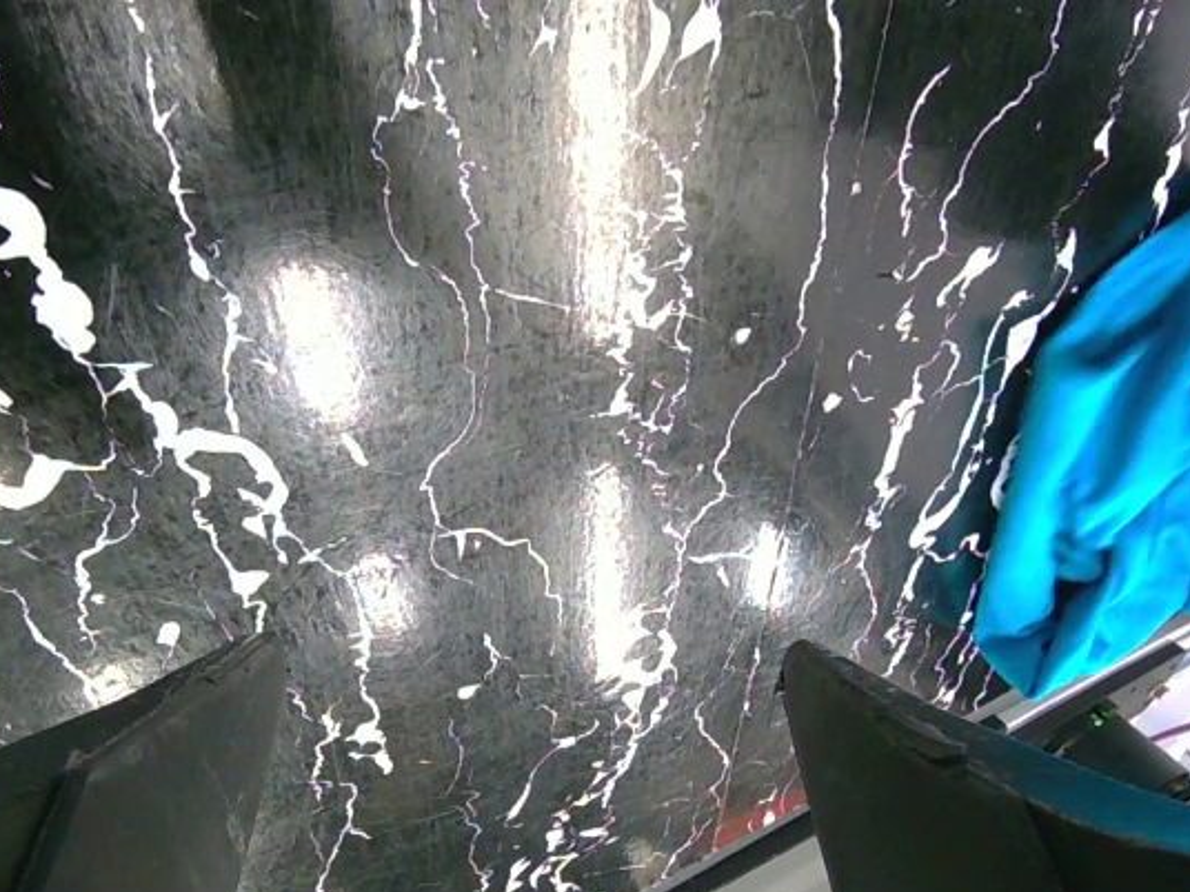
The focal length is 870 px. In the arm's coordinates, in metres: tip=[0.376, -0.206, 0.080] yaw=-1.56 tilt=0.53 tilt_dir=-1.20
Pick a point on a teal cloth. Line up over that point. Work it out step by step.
Teal cloth: at (1124, 533)
Going straight down, the gripper lands at: (398, 461)
Error right in the image ≈ 0.276 m
Error up in the image ≈ -0.097 m
Image right, in the arm's axes = (cos(yaw), sin(yaw)) = (cos(-1.56), sin(-1.56)) = (0.011, -1.000)
Image up, in the arm's axes = (-sin(yaw), cos(yaw)) = (1.000, 0.011)
Move = error right × image right + error up × image up = 0.276 × (0.011, -1.000) + (-0.097) × (1.000, 0.011) = (-0.094, -0.277) m
Goal = tip + move = (0.376, -0.206) + (-0.094, -0.277) = (0.282, -0.483) m
Length of the move = √((-0.094)² + (-0.277)²) = 0.293 m
Already lined up (within 0.02 m)? 0.293 ≥ 0.02, so no
